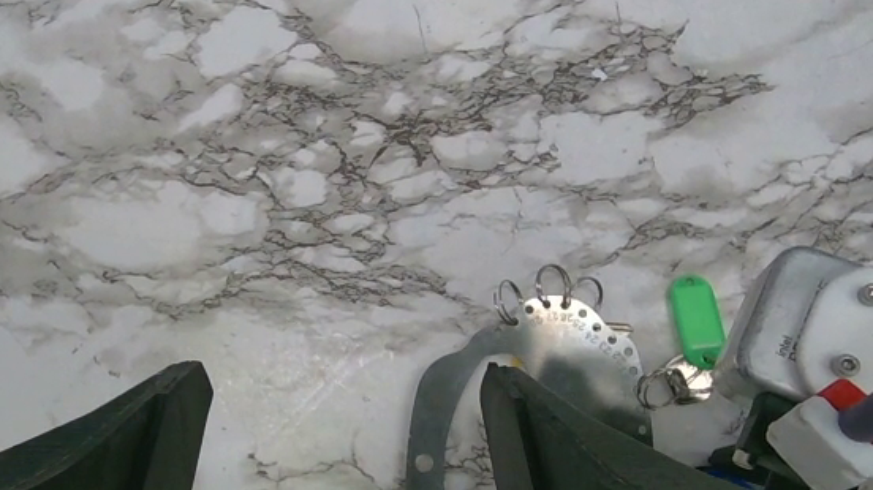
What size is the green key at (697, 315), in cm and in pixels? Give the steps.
Actual span ≈ 4.8 cm
Endpoints: (687, 275), (710, 367)
Span in pixels = √((710 − 687)² + (367 − 275)²) = 95 px
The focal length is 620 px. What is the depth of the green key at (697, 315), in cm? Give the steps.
Distance = focal length × actual span / span in pixels = 620 × 4.8 / 95 = 31.3 cm
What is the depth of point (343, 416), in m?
0.320
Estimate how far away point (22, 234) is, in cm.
34.9
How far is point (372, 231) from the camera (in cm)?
33.4
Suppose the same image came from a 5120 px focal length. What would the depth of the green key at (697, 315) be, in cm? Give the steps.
Distance = focal length × actual span / span in pixels = 5120 × 4.8 / 95 = 258.7 cm
